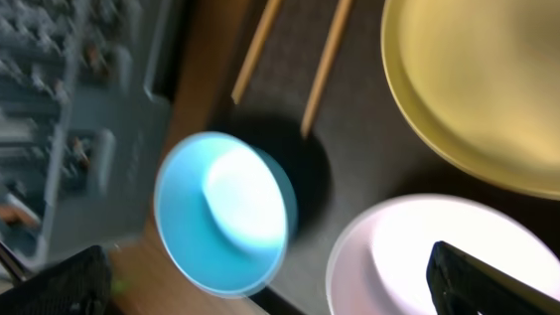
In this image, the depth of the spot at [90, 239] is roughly 28.7 centimeters.
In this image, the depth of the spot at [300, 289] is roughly 26.3 centimeters.
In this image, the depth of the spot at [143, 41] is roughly 26.1 centimeters.
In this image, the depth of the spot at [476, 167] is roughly 19.2 centimeters.
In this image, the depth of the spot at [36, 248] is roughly 27.8 centimeters.
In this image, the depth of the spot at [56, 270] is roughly 7.4 centimeters.
